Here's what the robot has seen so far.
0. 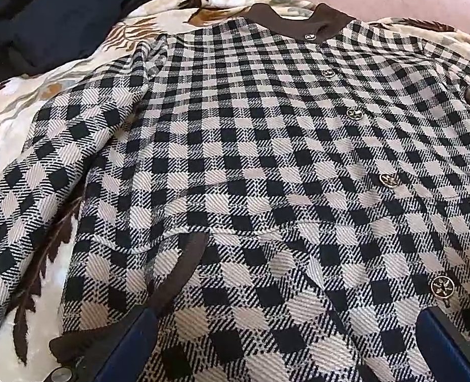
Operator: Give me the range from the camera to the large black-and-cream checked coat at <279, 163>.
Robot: 222 mm.
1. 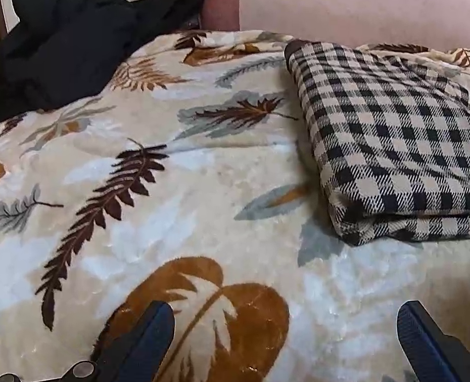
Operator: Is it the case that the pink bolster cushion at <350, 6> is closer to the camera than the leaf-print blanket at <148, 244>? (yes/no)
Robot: No.
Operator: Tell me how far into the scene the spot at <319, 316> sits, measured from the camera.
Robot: 180 mm.
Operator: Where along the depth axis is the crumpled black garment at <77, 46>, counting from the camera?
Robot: 470 mm.
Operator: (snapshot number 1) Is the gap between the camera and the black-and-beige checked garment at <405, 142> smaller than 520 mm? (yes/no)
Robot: Yes.
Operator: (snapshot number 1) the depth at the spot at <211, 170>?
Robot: 302 mm.
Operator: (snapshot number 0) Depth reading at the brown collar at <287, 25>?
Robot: 405 mm.
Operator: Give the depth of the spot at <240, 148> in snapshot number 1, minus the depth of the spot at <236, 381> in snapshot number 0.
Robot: 223 mm.
